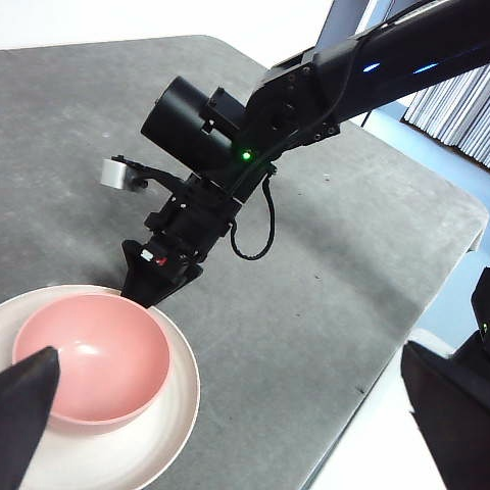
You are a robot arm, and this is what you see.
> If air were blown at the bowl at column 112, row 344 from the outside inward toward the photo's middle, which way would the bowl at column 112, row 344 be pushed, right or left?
Right
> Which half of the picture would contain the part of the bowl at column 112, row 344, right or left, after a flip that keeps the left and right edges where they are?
Left
